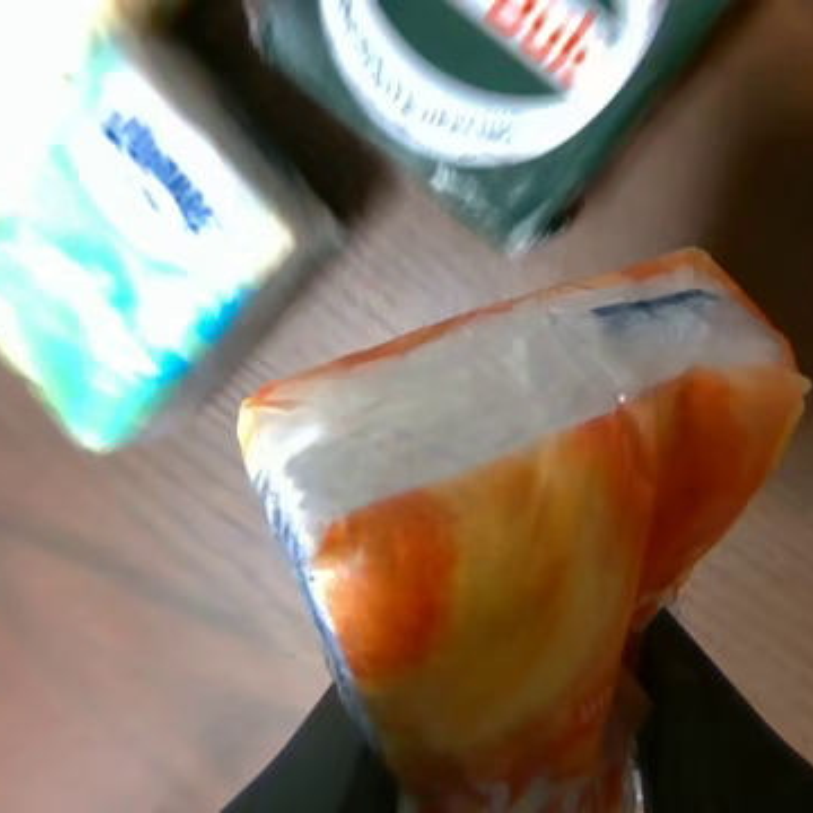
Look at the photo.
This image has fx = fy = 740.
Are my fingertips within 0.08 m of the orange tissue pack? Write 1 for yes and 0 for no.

1

